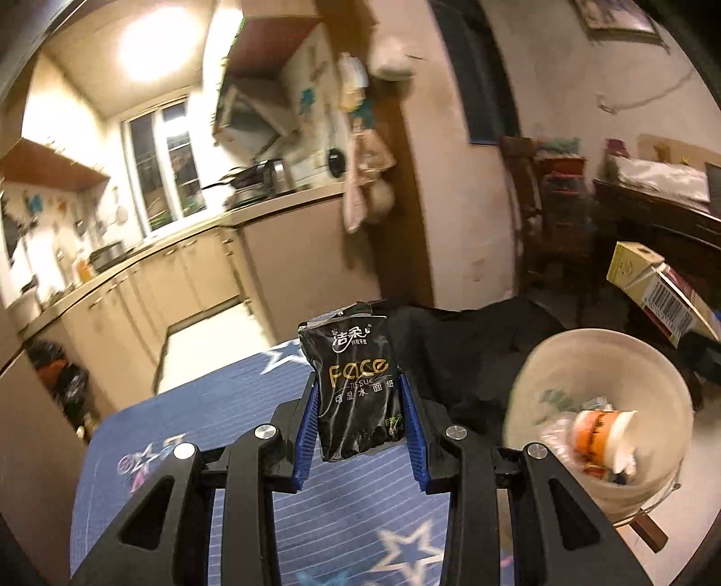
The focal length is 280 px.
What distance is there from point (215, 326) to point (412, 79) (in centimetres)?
214.4

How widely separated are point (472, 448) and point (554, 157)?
1.751 meters

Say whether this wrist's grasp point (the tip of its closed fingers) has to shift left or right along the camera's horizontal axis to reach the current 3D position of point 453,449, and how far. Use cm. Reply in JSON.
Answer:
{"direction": "right", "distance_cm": 2.8}

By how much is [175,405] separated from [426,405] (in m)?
0.512

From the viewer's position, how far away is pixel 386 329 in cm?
12.7

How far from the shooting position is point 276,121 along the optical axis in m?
1.283

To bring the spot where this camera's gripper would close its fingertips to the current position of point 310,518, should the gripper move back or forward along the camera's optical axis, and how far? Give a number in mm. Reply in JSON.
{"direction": "forward", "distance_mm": 89}

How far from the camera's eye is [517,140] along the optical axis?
1068 millimetres

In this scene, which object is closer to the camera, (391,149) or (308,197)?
(391,149)

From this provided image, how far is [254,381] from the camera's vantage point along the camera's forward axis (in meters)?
0.449

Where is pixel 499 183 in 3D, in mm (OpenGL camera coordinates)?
(670, 592, -1115)

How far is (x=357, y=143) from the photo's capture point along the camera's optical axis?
83.5 cm

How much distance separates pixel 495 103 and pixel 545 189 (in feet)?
2.173

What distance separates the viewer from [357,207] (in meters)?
0.902

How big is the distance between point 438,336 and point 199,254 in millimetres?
2098

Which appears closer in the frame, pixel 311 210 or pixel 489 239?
pixel 311 210

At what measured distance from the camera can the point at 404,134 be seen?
0.780 m

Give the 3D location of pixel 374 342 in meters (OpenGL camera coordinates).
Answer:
(0.006, -0.016, -0.122)

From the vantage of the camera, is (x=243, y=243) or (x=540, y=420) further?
(x=243, y=243)

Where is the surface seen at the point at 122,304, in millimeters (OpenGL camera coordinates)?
(-1423, 18, -1207)

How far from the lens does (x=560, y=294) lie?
1349mm

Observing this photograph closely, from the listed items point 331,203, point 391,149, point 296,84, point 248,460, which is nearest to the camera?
point 248,460

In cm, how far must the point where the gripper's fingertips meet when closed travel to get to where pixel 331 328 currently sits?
2.9

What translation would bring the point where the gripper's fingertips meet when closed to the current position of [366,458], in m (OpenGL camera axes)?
(0.008, -0.137, -0.150)

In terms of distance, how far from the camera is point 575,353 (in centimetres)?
29.5

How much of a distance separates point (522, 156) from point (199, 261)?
2.461 metres

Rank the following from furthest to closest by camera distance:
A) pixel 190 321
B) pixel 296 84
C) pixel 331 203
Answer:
pixel 190 321, pixel 296 84, pixel 331 203
